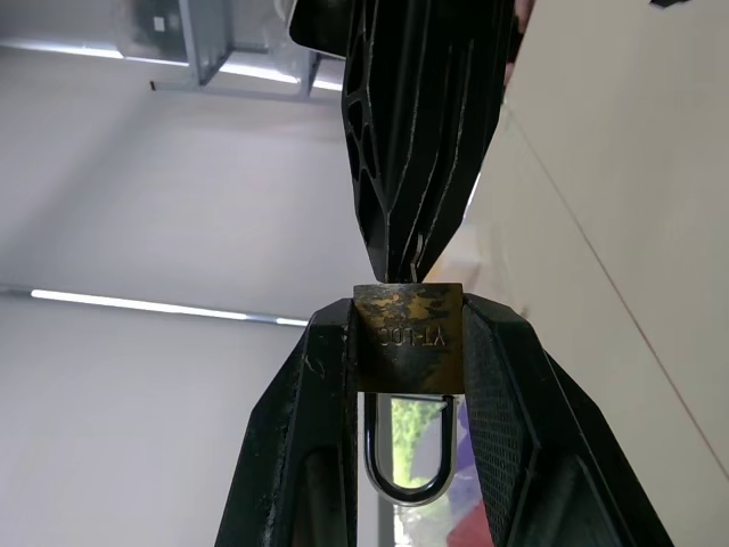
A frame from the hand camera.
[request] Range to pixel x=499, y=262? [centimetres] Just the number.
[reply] 59.8
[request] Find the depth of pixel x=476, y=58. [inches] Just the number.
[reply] 3.4
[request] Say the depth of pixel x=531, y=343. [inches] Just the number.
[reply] 2.8
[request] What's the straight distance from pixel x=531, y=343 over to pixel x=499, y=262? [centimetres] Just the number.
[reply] 54.8
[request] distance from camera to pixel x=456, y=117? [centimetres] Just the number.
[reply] 8.9
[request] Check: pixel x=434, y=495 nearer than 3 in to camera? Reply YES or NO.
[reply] NO
